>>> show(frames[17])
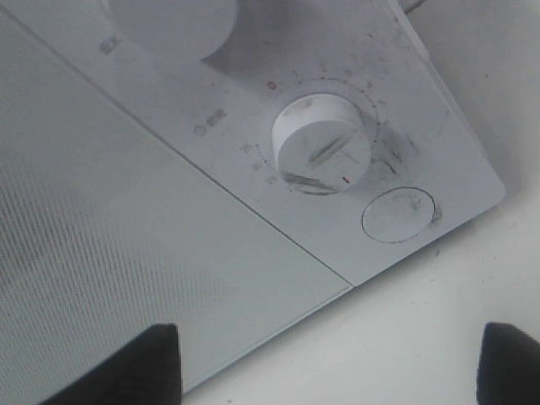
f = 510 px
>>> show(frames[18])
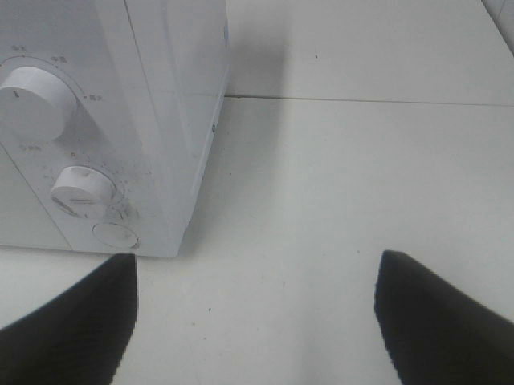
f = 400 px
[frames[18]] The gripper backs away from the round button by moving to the right.
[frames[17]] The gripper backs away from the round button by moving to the left.
